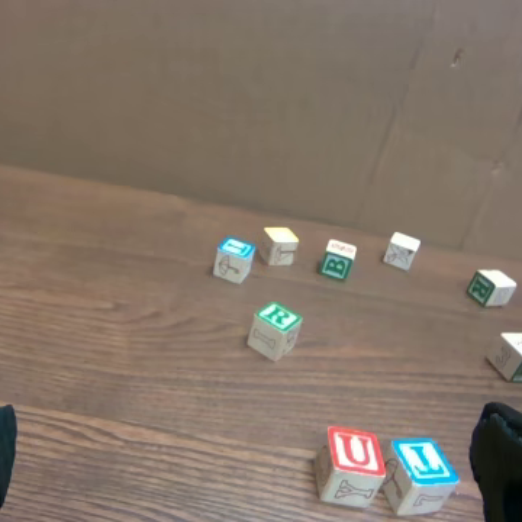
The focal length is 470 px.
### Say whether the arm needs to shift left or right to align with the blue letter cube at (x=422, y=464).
Right

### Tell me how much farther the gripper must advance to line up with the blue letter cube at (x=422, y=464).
About 0.122 m

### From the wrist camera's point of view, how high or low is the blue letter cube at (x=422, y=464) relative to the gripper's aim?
0.152 m down

